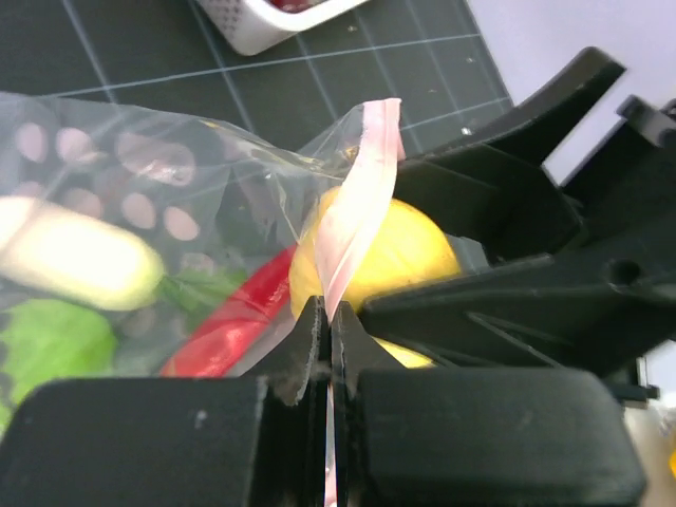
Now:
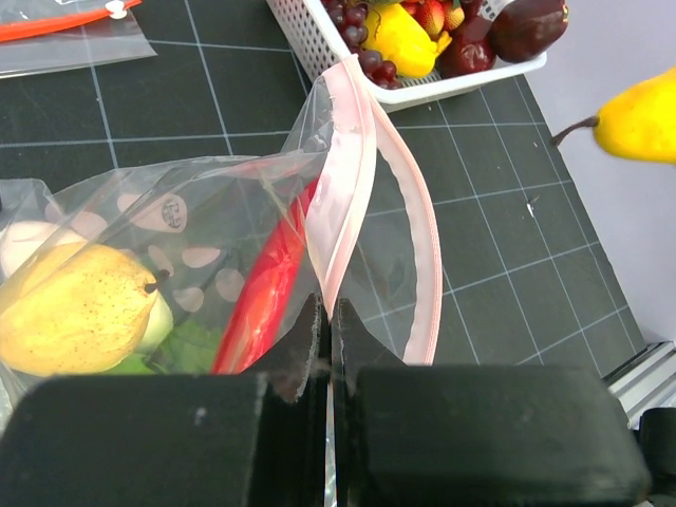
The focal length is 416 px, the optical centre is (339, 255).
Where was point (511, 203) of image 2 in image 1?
[446, 127]
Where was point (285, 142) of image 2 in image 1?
[185, 87]
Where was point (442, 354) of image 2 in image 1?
hidden
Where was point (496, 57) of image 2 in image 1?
out of view
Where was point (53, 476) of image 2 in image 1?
on the gripper
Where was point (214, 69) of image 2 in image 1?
[77, 0]
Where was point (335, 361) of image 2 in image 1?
on the gripper
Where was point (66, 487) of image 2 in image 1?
on the gripper
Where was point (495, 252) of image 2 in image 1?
hidden
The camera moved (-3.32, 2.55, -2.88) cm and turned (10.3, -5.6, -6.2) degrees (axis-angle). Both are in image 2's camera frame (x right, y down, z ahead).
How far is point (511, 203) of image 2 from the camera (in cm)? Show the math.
Match in image 1: (446, 127)
Lens distortion: small
With the camera's turn undone = (446, 127) rotated by (-10.3, 5.6, 6.2) degrees = (495, 217)
Parallax in x = 495 - 511 = -16 px
Pixels from centre = 495 - 339 = 156 px
Depth = (focal length · move right - pixels from centre · move ahead) / parallax = (416 · (-3.32) - 156 · (-2.88)) / (-16) = (-1381.12 - (-449.28)) / (-16) = -931.84 / (-16) = 58.2 cm
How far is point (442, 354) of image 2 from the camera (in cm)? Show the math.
Match in image 1: hidden, so can't triangulate
Depth by eye ≈ 44.9 cm
